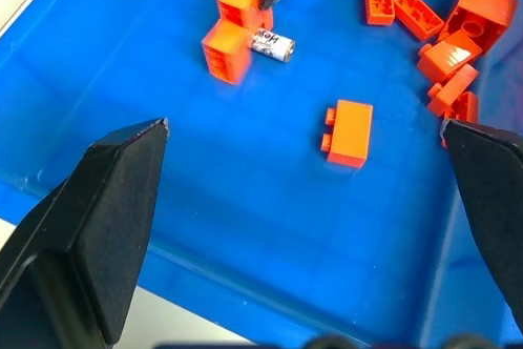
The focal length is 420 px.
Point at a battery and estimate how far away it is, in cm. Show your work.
Pixel: (273, 44)
Endpoints: (252, 37), (292, 53)
Apparent span = √((292 - 252)² + (53 - 37)²) = 43 px
Physical span ≈ 2.4 cm
Distance from the camera = focal length × physical span / apparent span = 420 × 2.4 / 43 = 23.4 cm
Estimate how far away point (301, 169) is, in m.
0.213
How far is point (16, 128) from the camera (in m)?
0.188
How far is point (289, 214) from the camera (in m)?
0.203
